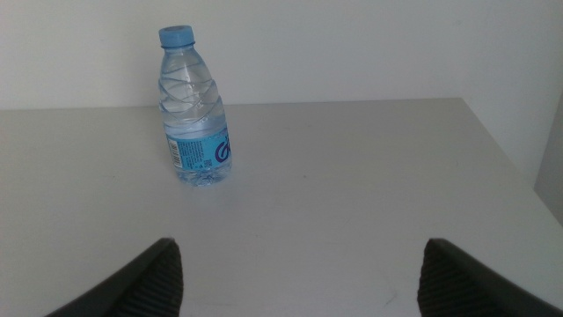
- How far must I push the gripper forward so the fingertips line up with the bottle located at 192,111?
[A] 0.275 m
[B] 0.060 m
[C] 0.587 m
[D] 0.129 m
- [A] 0.275 m
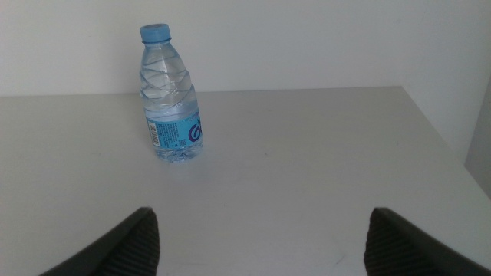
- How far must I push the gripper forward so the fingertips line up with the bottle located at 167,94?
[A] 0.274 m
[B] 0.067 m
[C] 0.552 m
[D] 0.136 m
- [A] 0.274 m
